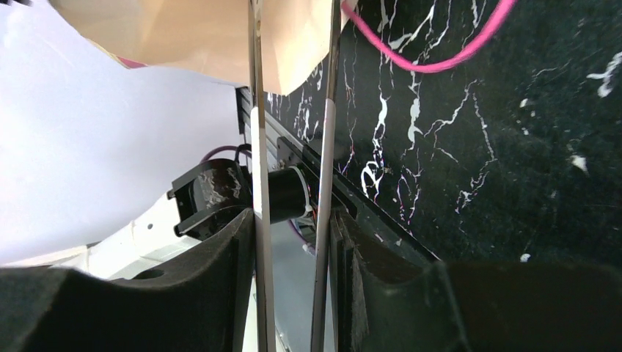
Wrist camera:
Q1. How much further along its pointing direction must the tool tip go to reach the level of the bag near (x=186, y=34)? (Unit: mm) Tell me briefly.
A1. 122 mm ahead.

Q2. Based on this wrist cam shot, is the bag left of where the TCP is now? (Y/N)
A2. Y

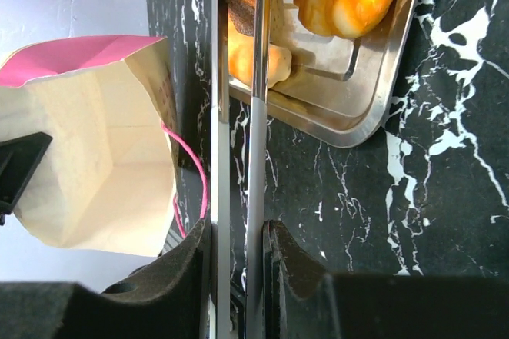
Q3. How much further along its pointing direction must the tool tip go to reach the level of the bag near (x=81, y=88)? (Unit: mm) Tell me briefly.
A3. 216 mm ahead.

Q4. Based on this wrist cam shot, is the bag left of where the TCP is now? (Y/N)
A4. Y

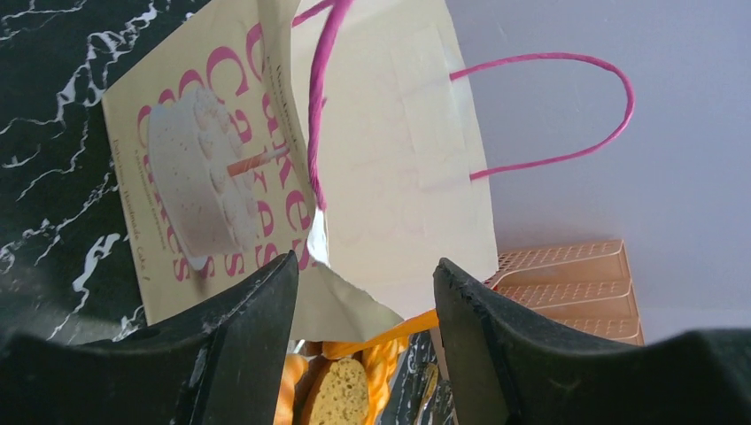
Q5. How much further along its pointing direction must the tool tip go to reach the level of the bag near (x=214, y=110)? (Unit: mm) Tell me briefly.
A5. 115 mm ahead.

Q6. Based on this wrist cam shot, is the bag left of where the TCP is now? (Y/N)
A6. Y

